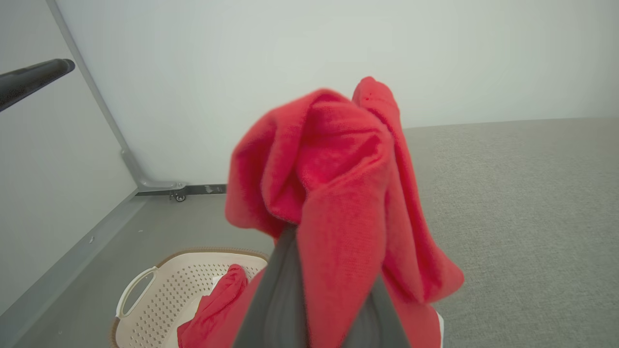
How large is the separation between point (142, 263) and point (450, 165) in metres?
0.942

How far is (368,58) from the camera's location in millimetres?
694

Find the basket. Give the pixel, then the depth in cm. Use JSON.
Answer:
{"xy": [164, 285], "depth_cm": 58.5}

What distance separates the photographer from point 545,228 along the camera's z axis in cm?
26.0

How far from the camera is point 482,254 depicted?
0.835 ft

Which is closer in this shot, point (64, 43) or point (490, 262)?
point (490, 262)

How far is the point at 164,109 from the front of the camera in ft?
2.883

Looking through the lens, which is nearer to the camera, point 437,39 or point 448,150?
point 448,150

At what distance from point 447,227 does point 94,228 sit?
1085 mm

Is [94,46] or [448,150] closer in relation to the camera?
[448,150]

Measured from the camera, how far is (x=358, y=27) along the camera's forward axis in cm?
65.0

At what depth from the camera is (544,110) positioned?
69.7cm

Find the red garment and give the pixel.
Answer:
(338, 183)

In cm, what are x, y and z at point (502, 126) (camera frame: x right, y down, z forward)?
(38.1, -13.1, 46.6)

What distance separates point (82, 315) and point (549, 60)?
4.930 feet

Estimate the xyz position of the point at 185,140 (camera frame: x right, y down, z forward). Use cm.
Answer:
(-50.0, -20.7, 94.3)

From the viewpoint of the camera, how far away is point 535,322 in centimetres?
20.1

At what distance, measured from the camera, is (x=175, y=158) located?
0.996m

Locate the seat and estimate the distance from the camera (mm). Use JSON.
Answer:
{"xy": [522, 202], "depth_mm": 293}

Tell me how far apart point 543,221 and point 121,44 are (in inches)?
45.76
